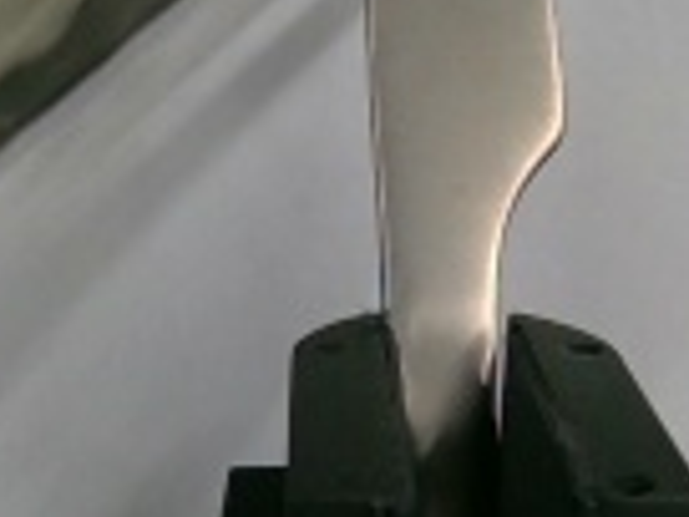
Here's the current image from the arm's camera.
From the camera's viewpoint, the closer of the knife at pixel [458, 38] and pixel [331, 88] is the knife at pixel [458, 38].
Pixel [549, 139] has a depth from the camera of 11 cm.
The straight-line distance between the knife at pixel [458, 38] and pixel [326, 509] is 6 cm.
The difference in camera distance, pixel [321, 271] minus pixel [377, 468], is 10 cm.
Out of pixel [63, 463] and pixel [326, 509], the one further from the camera is pixel [63, 463].
As far as I can tell, pixel [149, 2] is 21 cm from the camera.
The 3D distance between pixel [377, 468] and pixel [63, 463] comes to 9 cm.
Taking depth into account, pixel [549, 139] and pixel [321, 271] are 7 cm apart.
